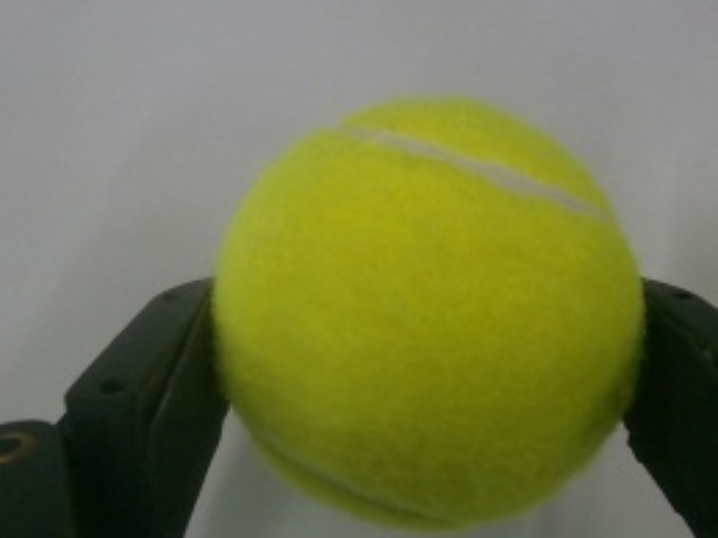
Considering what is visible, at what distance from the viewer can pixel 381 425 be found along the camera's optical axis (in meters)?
0.077

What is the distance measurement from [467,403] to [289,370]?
0.024 metres

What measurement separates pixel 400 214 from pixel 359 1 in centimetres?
14.0

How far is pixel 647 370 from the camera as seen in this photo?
9.0 centimetres

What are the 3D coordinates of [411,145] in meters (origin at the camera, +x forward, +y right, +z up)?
(0.084, 0.007, 0.017)

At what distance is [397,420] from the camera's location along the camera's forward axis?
7.6 centimetres

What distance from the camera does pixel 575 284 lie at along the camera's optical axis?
3.09 inches

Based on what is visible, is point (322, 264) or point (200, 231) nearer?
point (322, 264)

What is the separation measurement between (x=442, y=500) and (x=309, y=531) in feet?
0.228

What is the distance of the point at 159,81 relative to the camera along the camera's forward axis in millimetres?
174

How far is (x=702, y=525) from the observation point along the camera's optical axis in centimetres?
7.6

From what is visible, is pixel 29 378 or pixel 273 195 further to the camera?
pixel 29 378

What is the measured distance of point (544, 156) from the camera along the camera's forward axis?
0.086 metres

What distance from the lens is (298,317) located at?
0.080 metres

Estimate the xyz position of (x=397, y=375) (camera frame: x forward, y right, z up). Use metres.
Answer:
(0.076, 0.005, -0.014)

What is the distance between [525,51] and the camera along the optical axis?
198 millimetres

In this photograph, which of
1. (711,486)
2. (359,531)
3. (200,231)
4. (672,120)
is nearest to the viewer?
(711,486)

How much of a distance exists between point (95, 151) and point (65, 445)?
0.117m

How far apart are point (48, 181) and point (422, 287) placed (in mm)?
125

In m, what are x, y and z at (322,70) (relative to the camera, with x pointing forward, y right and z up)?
(0.184, -0.011, 0.060)

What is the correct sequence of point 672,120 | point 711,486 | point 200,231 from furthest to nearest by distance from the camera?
point 672,120 → point 200,231 → point 711,486

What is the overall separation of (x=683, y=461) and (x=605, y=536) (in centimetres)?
7.9

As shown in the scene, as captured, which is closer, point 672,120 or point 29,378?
point 29,378
